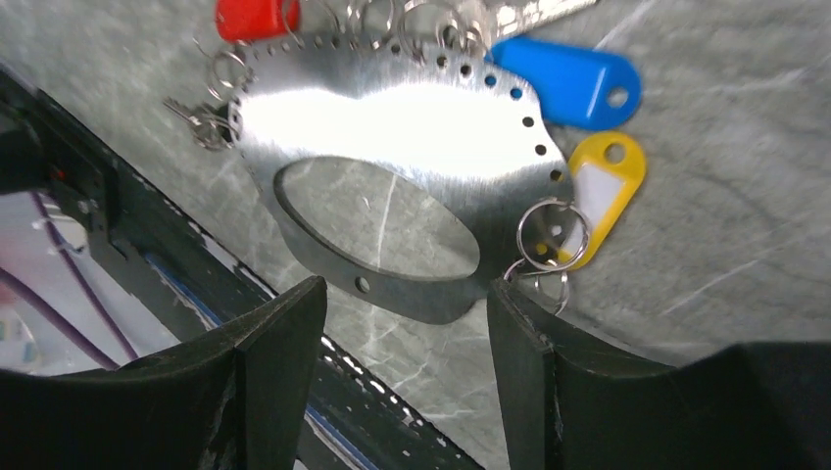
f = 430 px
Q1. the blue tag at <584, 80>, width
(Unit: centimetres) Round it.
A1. 2 cm.

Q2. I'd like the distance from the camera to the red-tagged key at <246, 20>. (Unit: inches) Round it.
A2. 7 in.

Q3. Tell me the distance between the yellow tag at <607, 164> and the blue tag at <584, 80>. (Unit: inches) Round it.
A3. 1 in.

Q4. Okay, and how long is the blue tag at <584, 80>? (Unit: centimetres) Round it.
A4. 4 cm.

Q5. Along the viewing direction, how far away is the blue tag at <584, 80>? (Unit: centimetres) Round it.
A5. 13 cm.

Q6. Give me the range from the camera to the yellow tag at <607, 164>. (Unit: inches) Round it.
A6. 5 in.

